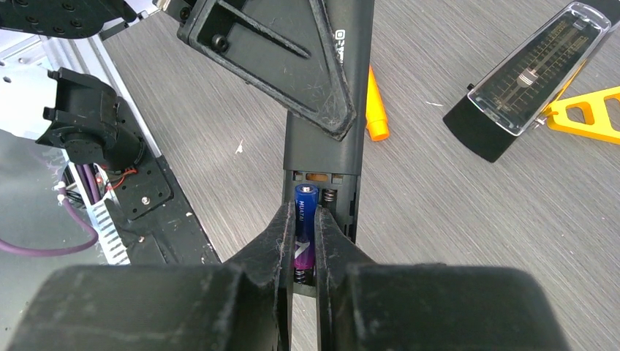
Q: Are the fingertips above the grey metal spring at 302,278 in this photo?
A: yes
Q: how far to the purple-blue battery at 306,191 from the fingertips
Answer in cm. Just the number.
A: 1.5
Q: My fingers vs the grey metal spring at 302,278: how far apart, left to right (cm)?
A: left by 0.1
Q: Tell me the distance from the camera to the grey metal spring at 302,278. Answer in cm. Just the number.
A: 13.8
